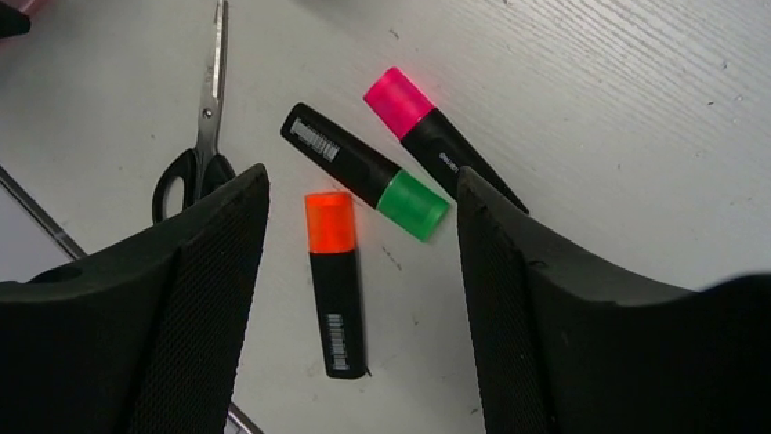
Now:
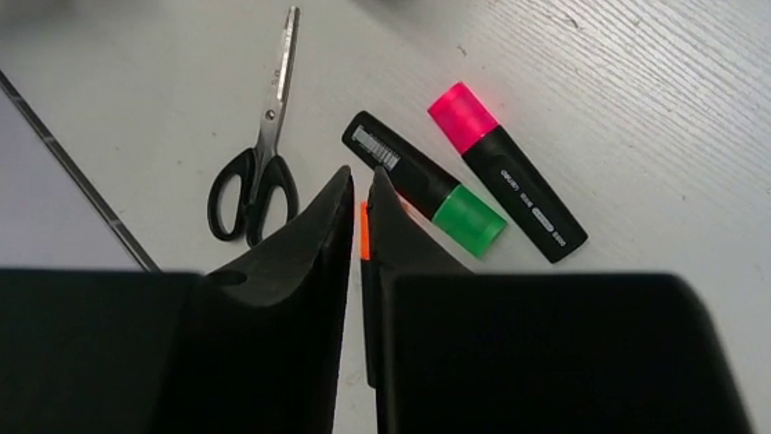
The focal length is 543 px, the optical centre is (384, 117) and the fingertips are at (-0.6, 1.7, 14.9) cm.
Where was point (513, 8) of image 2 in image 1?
out of view
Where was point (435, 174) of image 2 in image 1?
[376, 162]
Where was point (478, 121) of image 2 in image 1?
[415, 105]
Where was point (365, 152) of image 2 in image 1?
[304, 145]
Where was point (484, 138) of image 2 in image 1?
[421, 122]
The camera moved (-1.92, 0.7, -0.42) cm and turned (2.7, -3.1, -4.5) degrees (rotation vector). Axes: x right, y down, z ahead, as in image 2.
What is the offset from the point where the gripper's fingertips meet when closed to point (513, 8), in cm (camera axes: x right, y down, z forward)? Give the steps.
Match in image 1: out of view, so can't triangulate
Depth by eye ~ 30.1 cm
Right of the camera = (x - centre x) * depth / focal length = (513 - 384) * 30.1 / 543 = 7.2 cm
Down from the camera = (y - centre y) * depth / focal length = (8 - 117) * 30.1 / 543 = -6.0 cm
From the fingertips = (right, down, depth) - fingertips = (7.2, -6.0, 30.1) - (-0.6, 1.7, 14.9) = (7.8, -7.7, 15.2) cm
Would the fingertips close on that exact spot? no
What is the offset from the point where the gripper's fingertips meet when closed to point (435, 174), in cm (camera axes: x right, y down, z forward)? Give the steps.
Match in image 1: (376, 162)
Lens distortion: small
With the camera's turn undone = (376, 162) rotated by (-2.7, 3.1, 4.5) degrees = (401, 188)
Parallax in x = 401 - 435 = -34 px
Pixels from centre = 401 - 384 = 17 px
Depth = (focal length * move right - pixels from centre * move ahead) / parallax = (543 * (-1.92) - 17 * (-0.42)) / (-34) = (-1042.56 - (-7.14)) / (-34) = -1035.42 / (-34) = 30.5 cm
Right of the camera = (x - centre x) * depth / focal length = (435 - 384) * 30.5 / 543 = 2.9 cm
Down from the camera = (y - centre y) * depth / focal length = (174 - 117) * 30.5 / 543 = 3.2 cm
From the fingertips = (right, down, depth) - fingertips = (2.9, 3.2, 30.5) - (-0.6, 1.7, 14.9) = (3.5, 1.5, 15.6) cm
Would the fingertips close on that exact spot? no
